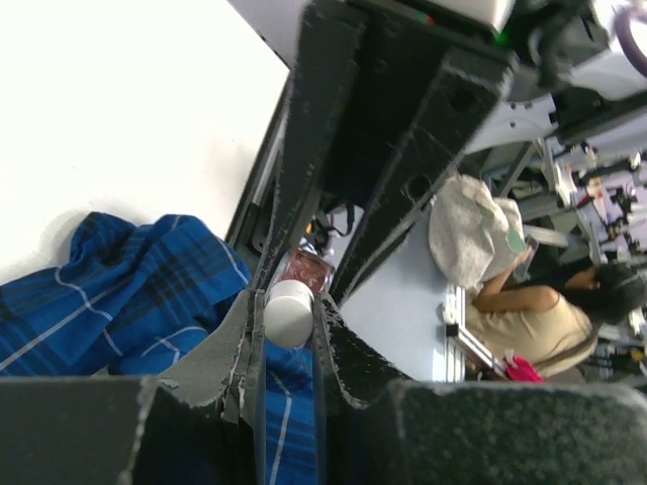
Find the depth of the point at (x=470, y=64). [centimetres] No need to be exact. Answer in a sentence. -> The point at (x=470, y=64) has a depth from the camera of 14 centimetres.
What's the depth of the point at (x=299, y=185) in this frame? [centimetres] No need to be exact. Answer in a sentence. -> The estimated depth of the point at (x=299, y=185) from the camera is 17 centimetres.
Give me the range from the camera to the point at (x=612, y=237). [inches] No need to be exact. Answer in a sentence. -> The range from the camera to the point at (x=612, y=237) is 115 inches.
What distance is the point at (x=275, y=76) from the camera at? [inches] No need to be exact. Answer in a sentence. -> The estimated depth of the point at (x=275, y=76) from the camera is 26 inches.
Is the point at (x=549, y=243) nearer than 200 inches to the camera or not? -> yes
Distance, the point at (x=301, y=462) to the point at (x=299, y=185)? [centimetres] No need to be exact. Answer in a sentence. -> The actual distance between the point at (x=301, y=462) and the point at (x=299, y=185) is close to 24 centimetres.
